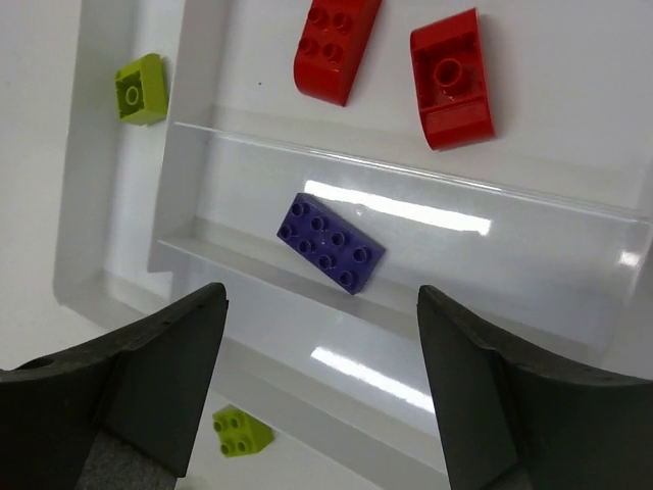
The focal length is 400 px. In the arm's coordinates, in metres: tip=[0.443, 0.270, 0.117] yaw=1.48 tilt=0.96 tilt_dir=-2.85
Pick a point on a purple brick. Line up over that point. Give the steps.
Purple brick: at (339, 249)
Going straight down, the gripper lands at: (400, 274)
Error right in the image ≈ -0.032 m
Error up in the image ≈ 0.014 m
Image right, in the arm's axes = (cos(yaw), sin(yaw)) = (cos(1.48), sin(1.48)) = (0.091, 0.996)
Image up, in the arm's axes = (-sin(yaw), cos(yaw)) = (-0.996, 0.091)
Move = error right × image right + error up × image up = -0.032 × (0.091, 0.996) + 0.014 × (-0.996, 0.091) = (-0.017, -0.031) m
New position = tip + move = (0.443, 0.270) + (-0.017, -0.031) = (0.426, 0.239) m
Distance to move = √((-0.017)² + (-0.031)²) = 0.035 m
Already lined up (within 0.02 m)? 0.035 ≥ 0.02, so no
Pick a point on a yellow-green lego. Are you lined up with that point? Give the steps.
Yellow-green lego: at (141, 94)
Going straight down, the gripper lands at: (400, 274)
Error right in the image ≈ -0.190 m
Error up in the image ≈ 0.126 m
Image right, in the arm's axes = (cos(yaw), sin(yaw)) = (cos(1.48), sin(1.48)) = (0.091, 0.996)
Image up, in the arm's axes = (-sin(yaw), cos(yaw)) = (-0.996, 0.091)
Move = error right × image right + error up × image up = -0.190 × (0.091, 0.996) + 0.126 × (-0.996, 0.091) = (-0.143, -0.178) m
New position = tip + move = (0.443, 0.270) + (-0.143, -0.178) = (0.300, 0.092) m
Distance to move = √((-0.143)² + (-0.178)²) = 0.228 m
Lined up (within 0.02 m)? 0.228 ≥ 0.02, so no
